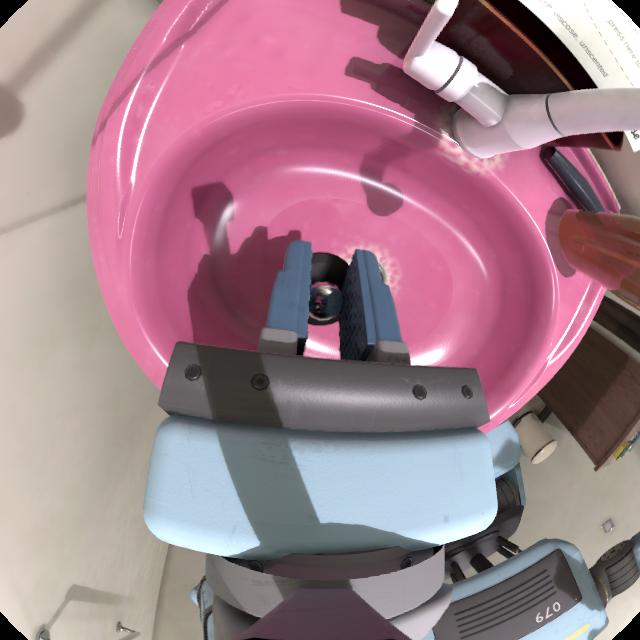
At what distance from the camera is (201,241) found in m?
0.221

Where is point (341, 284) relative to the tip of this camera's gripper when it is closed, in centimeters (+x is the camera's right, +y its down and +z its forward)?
(0.9, 0.3, 1.4)

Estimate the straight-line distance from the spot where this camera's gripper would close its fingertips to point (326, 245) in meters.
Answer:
0.134

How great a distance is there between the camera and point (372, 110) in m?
0.116

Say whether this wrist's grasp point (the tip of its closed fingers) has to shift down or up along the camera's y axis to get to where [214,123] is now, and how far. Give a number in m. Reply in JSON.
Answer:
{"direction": "up", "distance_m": 0.093}

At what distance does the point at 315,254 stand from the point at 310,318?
0.121 feet

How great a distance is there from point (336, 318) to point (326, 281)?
31 millimetres

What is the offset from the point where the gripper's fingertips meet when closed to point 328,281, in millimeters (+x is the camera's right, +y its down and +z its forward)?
(1, 3, 0)

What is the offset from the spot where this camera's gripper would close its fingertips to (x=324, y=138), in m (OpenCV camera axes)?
(0.000, -0.117, 0.038)

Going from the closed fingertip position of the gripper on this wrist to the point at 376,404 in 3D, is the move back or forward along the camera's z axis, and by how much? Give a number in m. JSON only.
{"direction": "back", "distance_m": 0.066}

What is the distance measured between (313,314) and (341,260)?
0.116ft

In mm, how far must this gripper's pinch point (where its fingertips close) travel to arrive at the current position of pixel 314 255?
17

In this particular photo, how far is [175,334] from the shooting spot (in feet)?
0.644

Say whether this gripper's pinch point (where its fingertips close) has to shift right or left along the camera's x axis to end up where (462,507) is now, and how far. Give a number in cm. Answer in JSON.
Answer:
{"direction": "right", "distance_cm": 3.3}

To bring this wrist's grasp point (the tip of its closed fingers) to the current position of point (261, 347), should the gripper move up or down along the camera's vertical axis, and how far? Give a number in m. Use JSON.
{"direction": "down", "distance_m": 0.031}

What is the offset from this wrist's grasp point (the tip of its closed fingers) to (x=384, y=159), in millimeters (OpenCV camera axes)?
(51, -113, 58)

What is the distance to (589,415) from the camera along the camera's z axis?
637 mm

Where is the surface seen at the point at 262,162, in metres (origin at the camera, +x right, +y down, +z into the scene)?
(-0.050, -0.137, 0.195)

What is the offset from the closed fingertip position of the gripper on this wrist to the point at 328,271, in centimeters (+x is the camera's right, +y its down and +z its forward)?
(0.1, -0.4, 1.1)

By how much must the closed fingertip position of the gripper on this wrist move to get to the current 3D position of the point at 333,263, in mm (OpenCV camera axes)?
(4, -8, 10)
